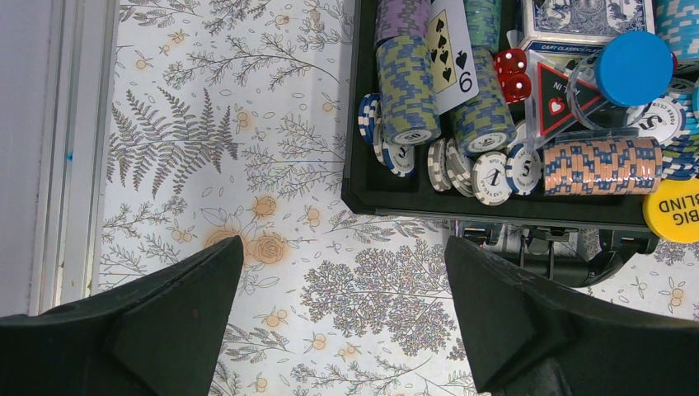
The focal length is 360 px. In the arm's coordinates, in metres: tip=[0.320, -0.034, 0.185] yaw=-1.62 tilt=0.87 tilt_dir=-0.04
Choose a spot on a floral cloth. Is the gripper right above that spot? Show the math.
Floral cloth: at (232, 68)
Going straight down, the gripper lands at: (351, 222)
Error right in the picture ≈ -0.108 m
Error up in the picture ≈ 0.140 m
Picture right, in the arm's axes = (cos(yaw), sin(yaw)) = (cos(-1.62), sin(-1.62)) = (-0.049, -0.999)
Picture up, in the arm's axes = (-sin(yaw), cos(yaw)) = (0.999, -0.049)
Move = error right × picture right + error up × picture up = -0.108 × (-0.049, -0.999) + 0.140 × (0.999, -0.049) = (0.145, 0.101) m
Goal = tip + move = (0.320, -0.034) + (0.145, 0.101) = (0.465, 0.067) m
Distance to move = √(0.145² + 0.101²) = 0.177 m
Lined up (within 0.02 m)? 0.177 ≥ 0.02, so no
